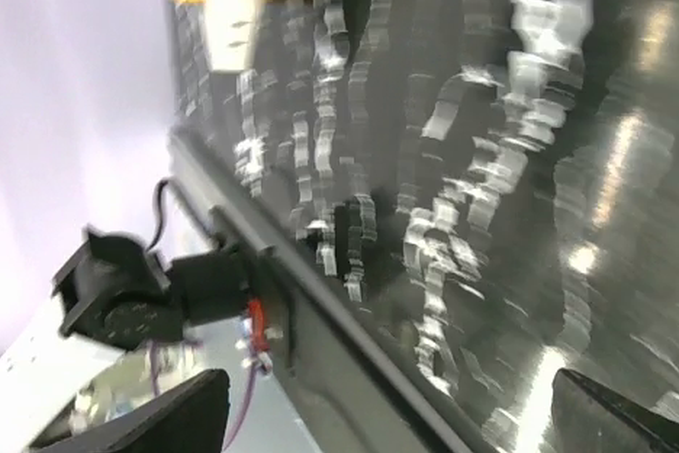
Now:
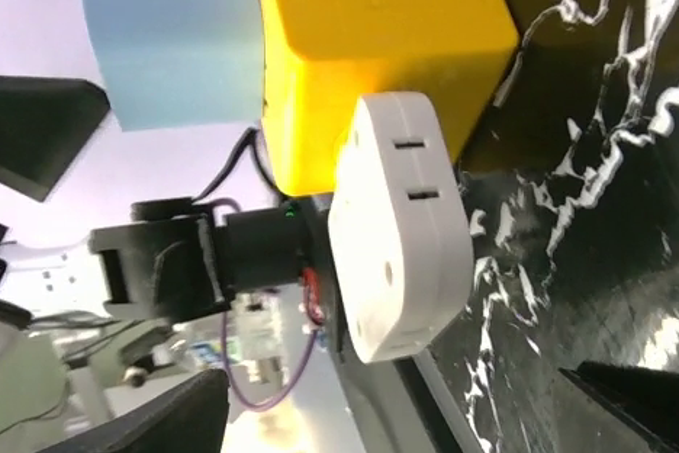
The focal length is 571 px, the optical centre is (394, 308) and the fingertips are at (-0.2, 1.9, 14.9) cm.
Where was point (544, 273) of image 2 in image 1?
[482, 241]
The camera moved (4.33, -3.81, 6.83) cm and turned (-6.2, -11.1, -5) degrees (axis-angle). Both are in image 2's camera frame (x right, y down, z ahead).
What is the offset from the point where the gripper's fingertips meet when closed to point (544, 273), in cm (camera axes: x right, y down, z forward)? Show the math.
In image 1: (482, 241)
Lens distortion: small
Corrected for the turn = (482, 241) rotated by (6.2, 11.1, 5) degrees = (612, 186)
Shift in y = 186 - 273 = -87 px
Pixels from centre = 186 - 308 = -122 px
Depth = (focal length * move down - pixels from centre * move ahead) / shift = (571 * (-3.81) - (-122) * 6.83) / (-87) = (-2175.51 - (-833.26)) / (-87) = -1342.25 / (-87) = 15.4 cm
Right of the camera = (x - centre x) * depth / focal length = (544 - 394) * 15.4 / 571 = 4.0 cm
Down from the camera = (y - centre y) * depth / focal length = (273 - 308) * 15.4 / 571 = -0.9 cm
Offset = (right, down, depth) - fingertips = (4.0, -0.9, 15.4) - (-0.2, 1.9, 14.9) = (4.2, -2.8, 0.5) cm
If I closed now, would that point be between the fingertips? no
